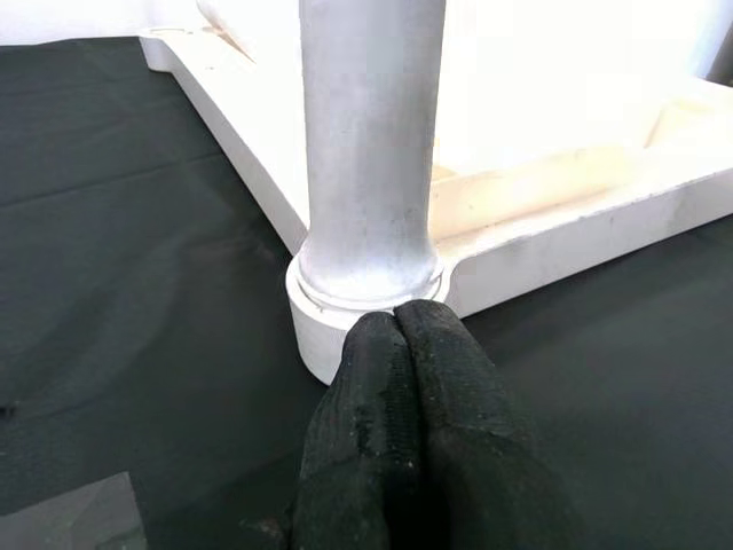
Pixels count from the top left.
Of the socket at (345,311) and the spot at pixel (410,429), which is a longer way from the camera?
=> Depth comparison of the socket at (345,311) and the spot at pixel (410,429): the farther is the socket at (345,311).
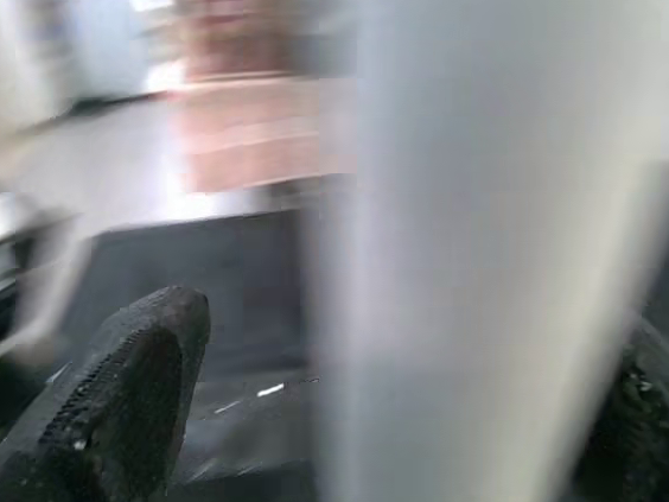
Of the spot at pixel (620,465) and the spot at pixel (223,165), which is a longer way from the camera?
=> Depth comparison of the spot at pixel (620,465) and the spot at pixel (223,165): the farther is the spot at pixel (223,165).
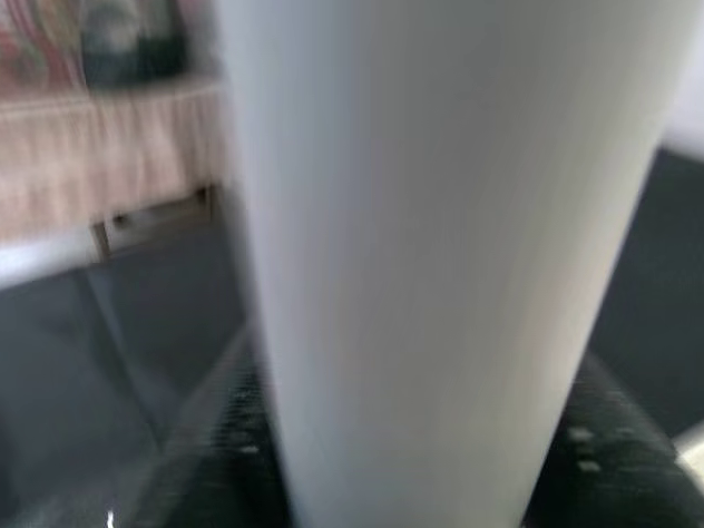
Of the spot at pixel (118,71) and the blurred white leg at (441,240), which is a longer way from the camera?
=> Depth comparison of the spot at pixel (118,71) and the blurred white leg at (441,240): the farther is the spot at pixel (118,71).
